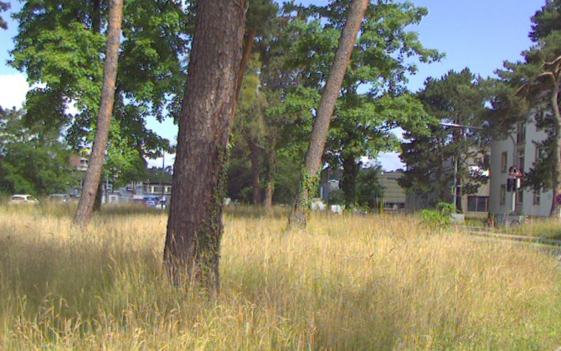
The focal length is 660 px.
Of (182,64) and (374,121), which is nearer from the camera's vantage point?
(182,64)

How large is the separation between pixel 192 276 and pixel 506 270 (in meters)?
4.35

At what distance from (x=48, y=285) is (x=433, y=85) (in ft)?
247

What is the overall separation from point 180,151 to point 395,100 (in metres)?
24.5

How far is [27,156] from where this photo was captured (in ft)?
194

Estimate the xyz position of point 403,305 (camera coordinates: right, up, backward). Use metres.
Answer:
(1.08, -1.12, -6.01)

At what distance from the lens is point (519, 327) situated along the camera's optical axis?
22.6 ft

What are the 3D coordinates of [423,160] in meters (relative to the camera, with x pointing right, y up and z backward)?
(15.82, 1.53, -77.16)

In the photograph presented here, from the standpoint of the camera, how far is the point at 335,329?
480 cm

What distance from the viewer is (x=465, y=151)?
75159mm

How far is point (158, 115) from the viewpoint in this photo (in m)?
31.9

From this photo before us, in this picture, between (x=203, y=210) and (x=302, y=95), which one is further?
(x=302, y=95)

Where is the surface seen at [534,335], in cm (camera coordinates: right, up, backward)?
(250, -155, -685)

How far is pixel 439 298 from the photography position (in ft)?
21.1

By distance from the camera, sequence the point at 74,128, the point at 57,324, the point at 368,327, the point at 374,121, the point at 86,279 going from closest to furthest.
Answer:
the point at 57,324, the point at 368,327, the point at 86,279, the point at 374,121, the point at 74,128

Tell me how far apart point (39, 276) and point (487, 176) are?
78845mm

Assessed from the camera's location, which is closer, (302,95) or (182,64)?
(182,64)

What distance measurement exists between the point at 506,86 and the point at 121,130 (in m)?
20.7

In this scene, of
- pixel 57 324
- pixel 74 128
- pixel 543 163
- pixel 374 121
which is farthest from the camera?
pixel 543 163

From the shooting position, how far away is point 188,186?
6.56 metres

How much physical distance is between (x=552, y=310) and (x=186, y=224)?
14.9 feet

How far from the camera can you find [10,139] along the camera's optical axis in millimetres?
58781

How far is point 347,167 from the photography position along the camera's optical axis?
104 feet
